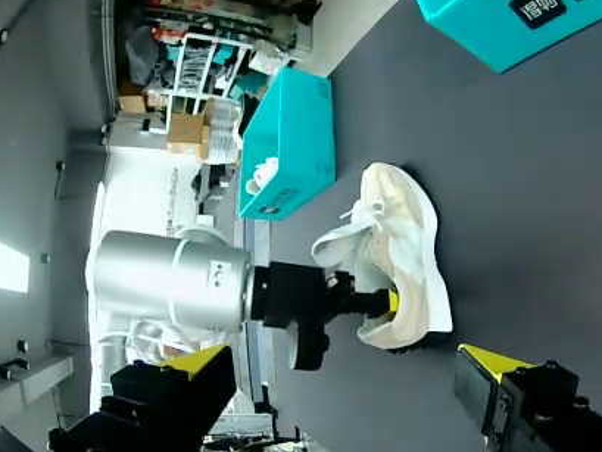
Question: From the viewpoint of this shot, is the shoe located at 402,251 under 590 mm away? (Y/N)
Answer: Y

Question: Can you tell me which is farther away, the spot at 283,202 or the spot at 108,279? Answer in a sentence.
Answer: When the spot at 283,202 and the spot at 108,279 are compared by camera distance, the farther is the spot at 283,202.

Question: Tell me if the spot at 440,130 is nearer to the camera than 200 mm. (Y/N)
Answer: N

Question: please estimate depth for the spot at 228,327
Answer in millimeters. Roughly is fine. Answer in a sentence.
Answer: Seen from the camera, the spot at 228,327 lies at a depth of 310 mm.

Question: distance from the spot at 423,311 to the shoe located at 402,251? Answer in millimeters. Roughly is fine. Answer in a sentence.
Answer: In the real scene, the spot at 423,311 and the shoe located at 402,251 are separated by 84 mm, point to point.

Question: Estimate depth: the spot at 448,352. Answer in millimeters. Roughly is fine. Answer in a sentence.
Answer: The distance from the camera to the spot at 448,352 is 361 mm.

